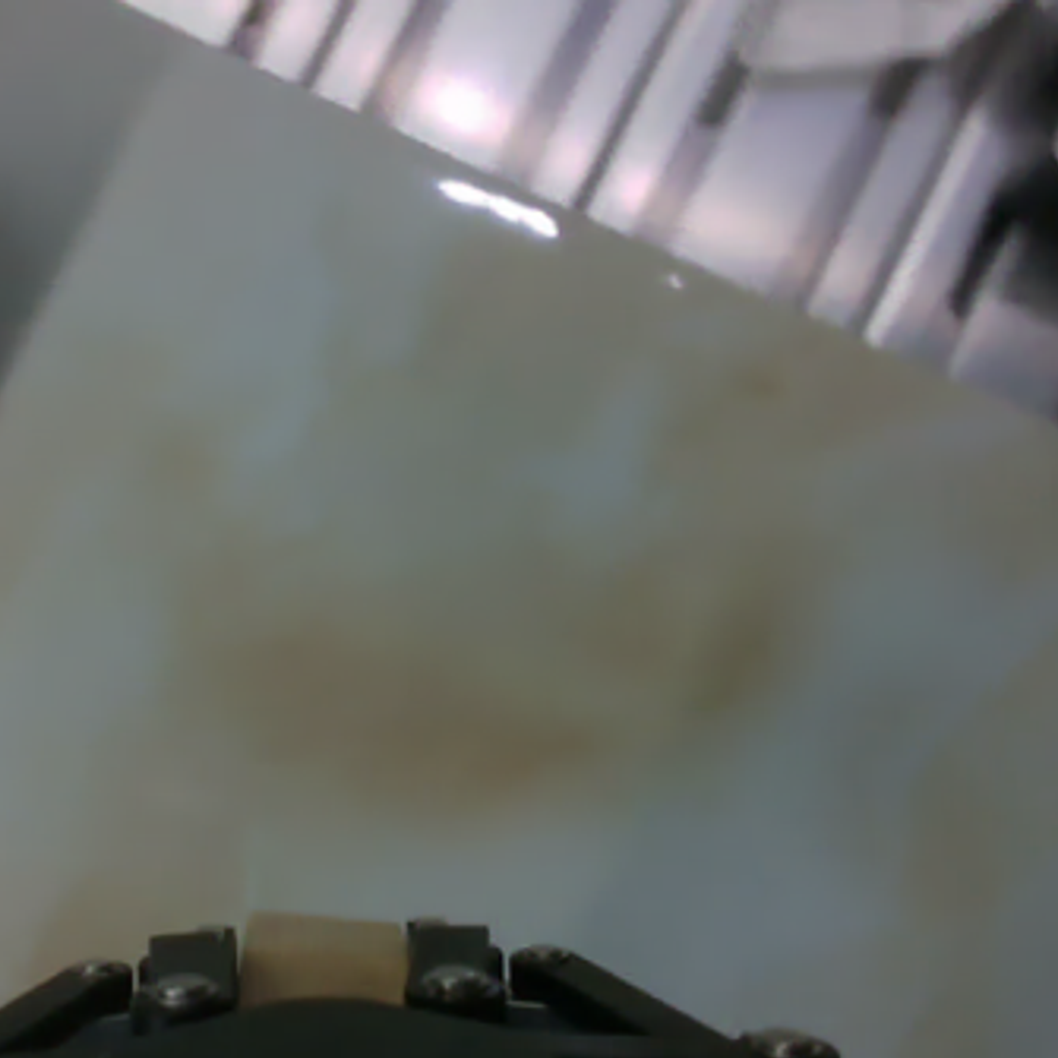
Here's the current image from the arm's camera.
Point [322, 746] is 0.000 metres above the table.
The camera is 0.366 metres above the table.
